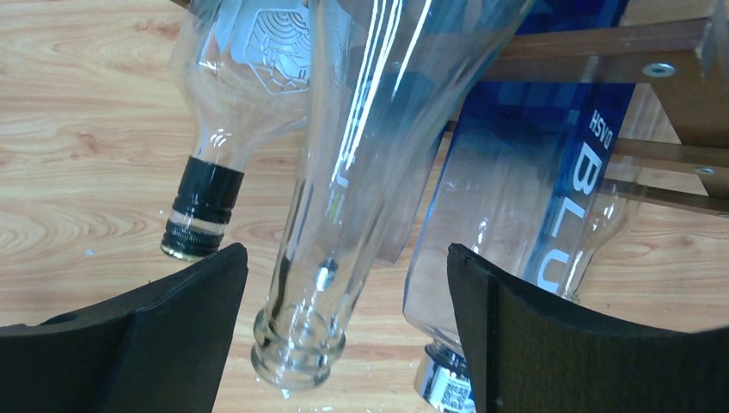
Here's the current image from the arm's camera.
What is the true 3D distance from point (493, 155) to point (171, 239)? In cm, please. They're about 16.4 cm apart.
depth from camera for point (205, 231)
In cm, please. Looks like 18.8 cm.
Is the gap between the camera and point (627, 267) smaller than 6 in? Nope.
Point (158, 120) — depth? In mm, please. 350 mm.
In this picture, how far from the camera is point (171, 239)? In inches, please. Roughly 7.3 in from the viewpoint.
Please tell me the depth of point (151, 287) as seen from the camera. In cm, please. Somewhere near 9.7 cm.
